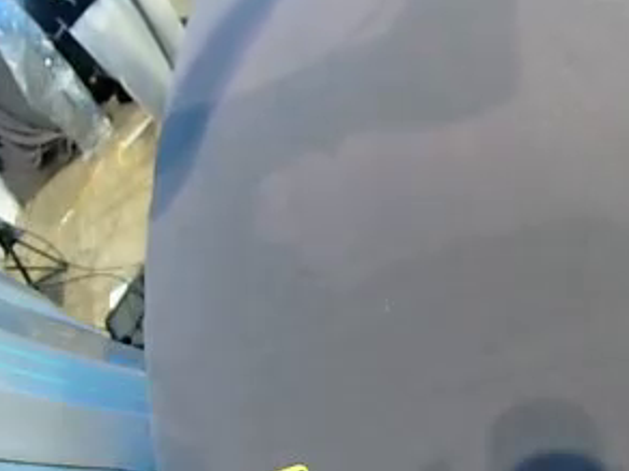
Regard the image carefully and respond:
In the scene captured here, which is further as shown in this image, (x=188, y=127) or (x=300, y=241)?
(x=188, y=127)

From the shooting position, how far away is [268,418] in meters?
0.320

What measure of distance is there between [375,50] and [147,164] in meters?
1.747

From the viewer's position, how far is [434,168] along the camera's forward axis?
341 millimetres

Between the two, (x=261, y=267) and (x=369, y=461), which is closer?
(x=369, y=461)

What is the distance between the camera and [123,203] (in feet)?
6.405

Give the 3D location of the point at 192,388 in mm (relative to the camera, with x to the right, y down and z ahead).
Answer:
(-111, 122, 368)

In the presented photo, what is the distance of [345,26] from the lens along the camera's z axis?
48.1 cm

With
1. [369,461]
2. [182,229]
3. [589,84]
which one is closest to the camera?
[369,461]

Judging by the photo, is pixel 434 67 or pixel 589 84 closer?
pixel 589 84

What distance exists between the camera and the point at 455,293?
0.291 meters

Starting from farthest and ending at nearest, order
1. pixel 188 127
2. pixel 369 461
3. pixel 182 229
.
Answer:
pixel 188 127
pixel 182 229
pixel 369 461

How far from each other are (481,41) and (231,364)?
36.0cm

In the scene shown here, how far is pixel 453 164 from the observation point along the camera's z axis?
336 mm

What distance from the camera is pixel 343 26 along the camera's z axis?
19.02 inches

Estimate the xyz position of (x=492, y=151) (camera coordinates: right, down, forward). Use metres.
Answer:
(0.132, -0.067, 0.325)

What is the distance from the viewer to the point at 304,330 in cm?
33.5

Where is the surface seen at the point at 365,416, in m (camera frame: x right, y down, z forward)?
(0.030, 0.120, 0.285)

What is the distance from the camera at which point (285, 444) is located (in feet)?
1.002

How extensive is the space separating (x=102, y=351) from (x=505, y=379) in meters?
0.670

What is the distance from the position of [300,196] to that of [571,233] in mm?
223

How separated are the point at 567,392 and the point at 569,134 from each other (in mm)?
197

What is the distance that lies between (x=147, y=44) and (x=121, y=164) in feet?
2.433
